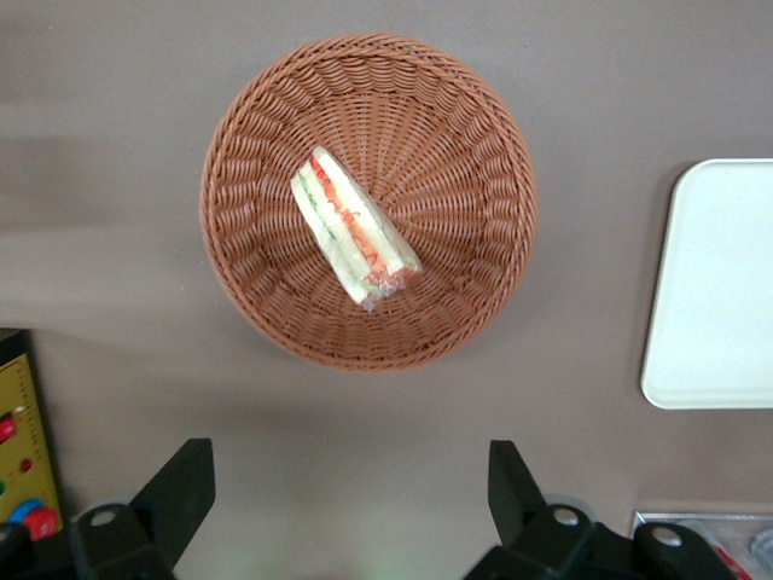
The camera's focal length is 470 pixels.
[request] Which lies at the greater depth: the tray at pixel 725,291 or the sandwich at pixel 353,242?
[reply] the tray
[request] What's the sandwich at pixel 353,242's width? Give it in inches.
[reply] about 2.2 inches
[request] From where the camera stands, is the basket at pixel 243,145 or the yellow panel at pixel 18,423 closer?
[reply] the basket
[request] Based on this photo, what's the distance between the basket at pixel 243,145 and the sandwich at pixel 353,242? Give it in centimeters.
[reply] about 14.0 centimeters
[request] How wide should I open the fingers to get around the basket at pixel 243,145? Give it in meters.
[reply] about 0.288 meters
